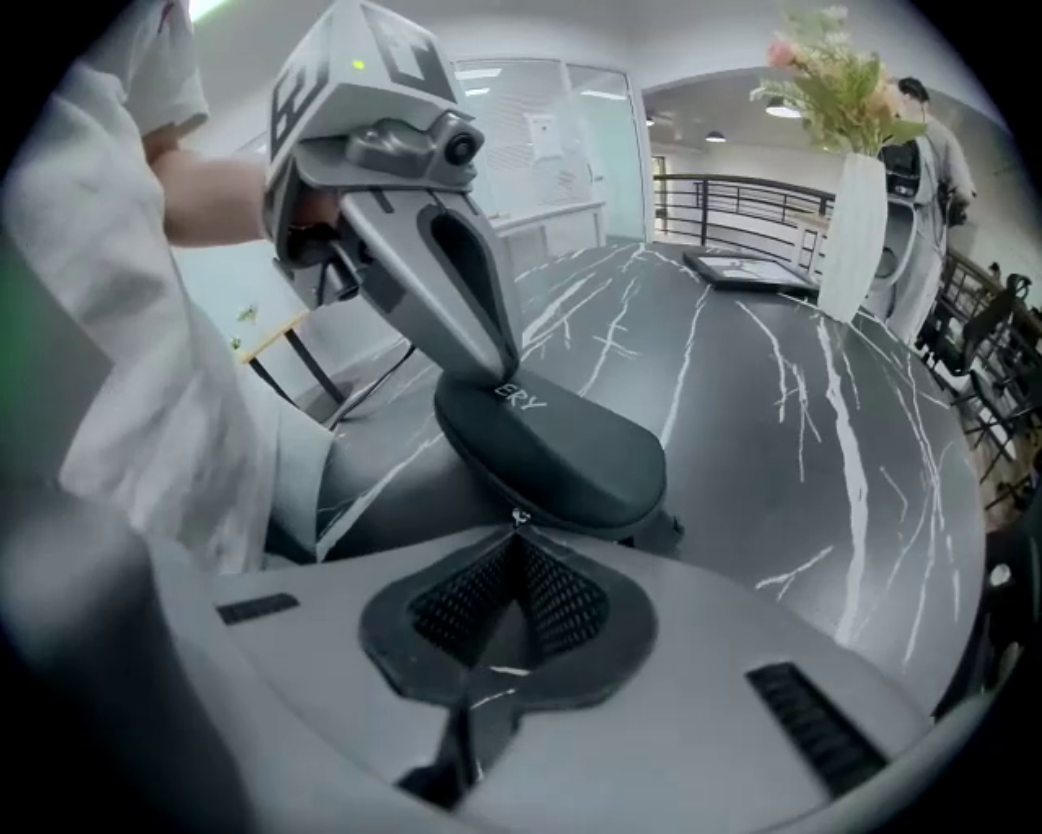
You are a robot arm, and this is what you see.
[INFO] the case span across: 5.7 cm.
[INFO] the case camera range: 9.1 cm.
